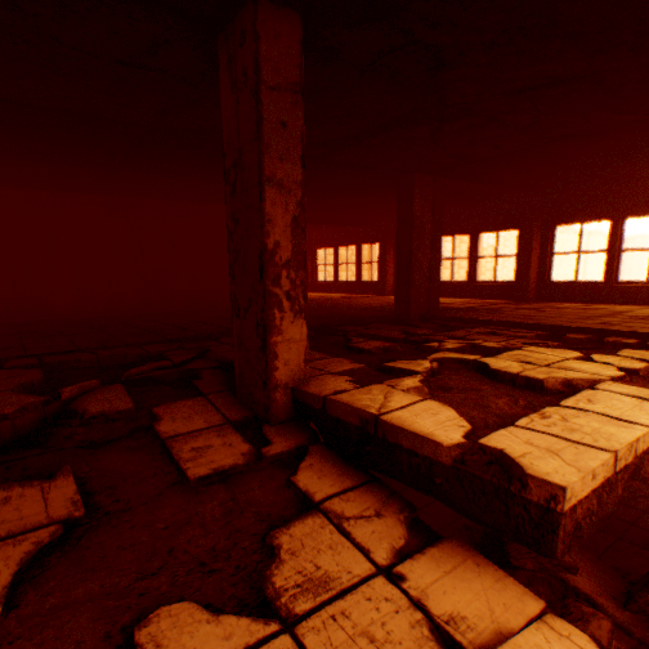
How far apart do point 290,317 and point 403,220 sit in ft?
18.6

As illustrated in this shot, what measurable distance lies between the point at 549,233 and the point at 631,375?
328 inches

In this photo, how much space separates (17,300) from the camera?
8.26 m

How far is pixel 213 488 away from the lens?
251cm

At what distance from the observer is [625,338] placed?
19.0 feet

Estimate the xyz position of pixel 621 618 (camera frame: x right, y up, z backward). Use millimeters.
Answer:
(2763, -2762, -3814)

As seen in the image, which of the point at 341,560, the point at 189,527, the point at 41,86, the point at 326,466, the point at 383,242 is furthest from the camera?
the point at 383,242

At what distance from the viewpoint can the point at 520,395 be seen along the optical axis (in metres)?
3.30

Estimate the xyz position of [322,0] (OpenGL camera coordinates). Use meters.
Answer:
(-0.03, 2.29, -3.13)

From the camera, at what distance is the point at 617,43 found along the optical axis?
3.13 meters

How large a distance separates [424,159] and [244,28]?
4.54m

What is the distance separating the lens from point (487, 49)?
3287mm

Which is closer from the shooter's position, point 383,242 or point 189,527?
point 189,527

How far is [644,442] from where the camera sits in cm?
234

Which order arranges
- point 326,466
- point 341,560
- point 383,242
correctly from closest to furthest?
1. point 341,560
2. point 326,466
3. point 383,242

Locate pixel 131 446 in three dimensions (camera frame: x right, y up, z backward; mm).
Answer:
(-1405, -891, -2859)

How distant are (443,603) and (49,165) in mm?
7888

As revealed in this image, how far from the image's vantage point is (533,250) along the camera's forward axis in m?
11.2

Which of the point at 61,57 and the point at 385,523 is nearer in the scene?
the point at 385,523

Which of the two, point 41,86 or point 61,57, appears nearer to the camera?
point 61,57

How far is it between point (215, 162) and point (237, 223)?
4.07 meters

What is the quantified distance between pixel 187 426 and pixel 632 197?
10919mm

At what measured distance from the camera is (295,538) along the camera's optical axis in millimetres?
2106
